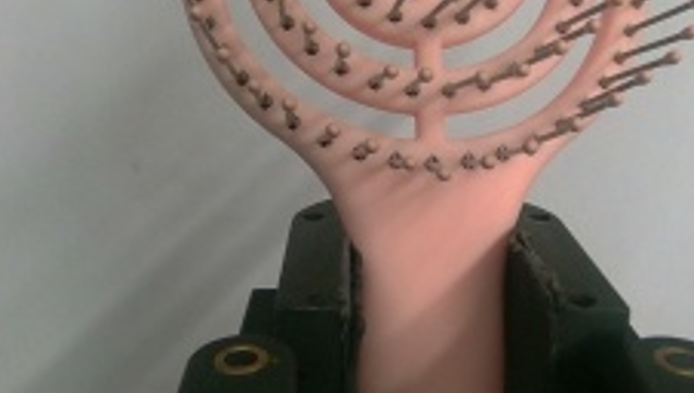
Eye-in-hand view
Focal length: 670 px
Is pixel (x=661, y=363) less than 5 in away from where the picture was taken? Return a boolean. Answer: true
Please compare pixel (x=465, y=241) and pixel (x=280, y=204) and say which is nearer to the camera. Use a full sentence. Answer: Measured from the camera, the closer of pixel (x=465, y=241) and pixel (x=280, y=204) is pixel (x=465, y=241).
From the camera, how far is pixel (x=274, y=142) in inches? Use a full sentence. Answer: Pixel (x=274, y=142) has a depth from the camera of 7.4 in.
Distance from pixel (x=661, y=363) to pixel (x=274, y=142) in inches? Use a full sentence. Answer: The distance of pixel (x=274, y=142) from pixel (x=661, y=363) is about 5.3 in.
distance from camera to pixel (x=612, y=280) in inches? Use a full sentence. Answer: Pixel (x=612, y=280) has a depth from the camera of 7.1 in.
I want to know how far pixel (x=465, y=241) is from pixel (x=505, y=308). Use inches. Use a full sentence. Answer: The vector from pixel (x=465, y=241) to pixel (x=505, y=308) has a length of 0.5 in.
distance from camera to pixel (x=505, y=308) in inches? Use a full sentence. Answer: The range from the camera to pixel (x=505, y=308) is 3.6 in.
